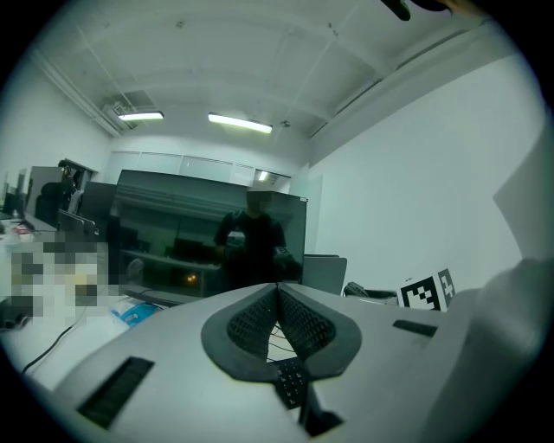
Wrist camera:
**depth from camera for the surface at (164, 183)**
0.32 m

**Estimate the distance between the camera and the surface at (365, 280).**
1.30 m

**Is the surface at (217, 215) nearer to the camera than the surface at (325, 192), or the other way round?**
the surface at (217, 215)

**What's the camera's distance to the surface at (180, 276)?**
0.32 m

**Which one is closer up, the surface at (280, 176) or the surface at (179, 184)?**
the surface at (179, 184)

